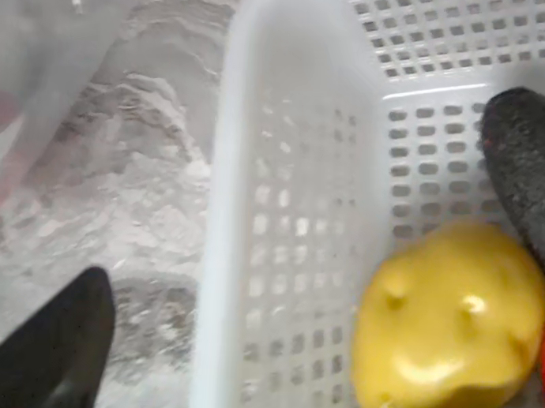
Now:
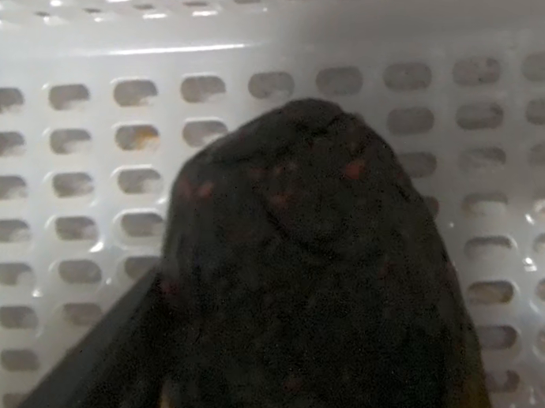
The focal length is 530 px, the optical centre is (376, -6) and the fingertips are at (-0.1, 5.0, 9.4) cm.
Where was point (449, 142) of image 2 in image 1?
out of view
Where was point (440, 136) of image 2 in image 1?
out of view
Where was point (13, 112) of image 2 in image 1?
[400, 120]
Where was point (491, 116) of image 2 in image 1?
out of view
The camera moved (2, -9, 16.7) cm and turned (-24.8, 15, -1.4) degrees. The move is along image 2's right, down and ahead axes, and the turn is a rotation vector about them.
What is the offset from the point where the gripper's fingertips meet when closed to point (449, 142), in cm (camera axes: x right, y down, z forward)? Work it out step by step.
Match in image 1: out of view, so can't triangulate
Depth ≈ 12.1 cm
Right of the camera ≈ 1.7 cm
Down from the camera ≈ 3.2 cm
Offset = (right, down, depth) - fingertips = (1.7, 3.2, 12.1) - (-0.1, 5.0, 9.4) = (1.8, -1.8, 2.7) cm
Would the fingertips close on that exact spot? no
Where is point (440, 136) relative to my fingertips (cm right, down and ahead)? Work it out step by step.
Match in image 1: out of view, so can't triangulate
Depth ≈ 12.1 cm
Right of the camera ≈ 1.5 cm
Down from the camera ≈ 3.0 cm
Offset = (right, down, depth) - fingertips = (1.5, 3.0, 12.1) - (-0.1, 5.0, 9.4) = (1.6, -2.0, 2.7) cm
Would the fingertips close on that exact spot? no
